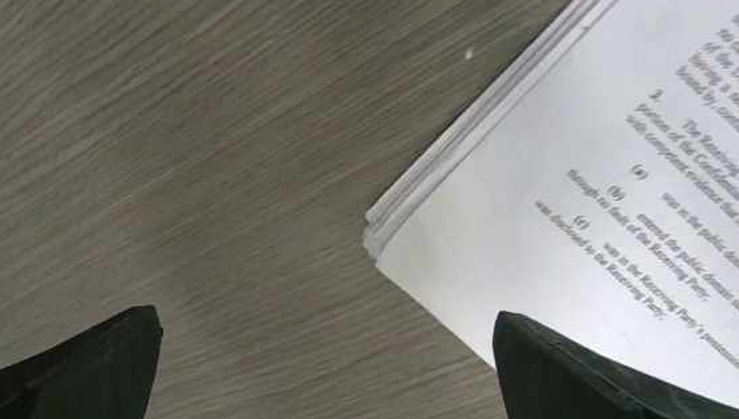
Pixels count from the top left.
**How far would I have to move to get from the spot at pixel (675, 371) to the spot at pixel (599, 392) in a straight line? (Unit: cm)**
13.0 centimeters

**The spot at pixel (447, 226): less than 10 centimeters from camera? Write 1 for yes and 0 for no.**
0

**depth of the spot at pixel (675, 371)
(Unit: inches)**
7.8 inches

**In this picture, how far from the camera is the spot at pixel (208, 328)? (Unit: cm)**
23.3 centimeters

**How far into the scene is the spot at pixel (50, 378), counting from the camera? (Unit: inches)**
3.5 inches

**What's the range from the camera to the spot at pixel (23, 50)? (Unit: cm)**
21.0 centimeters

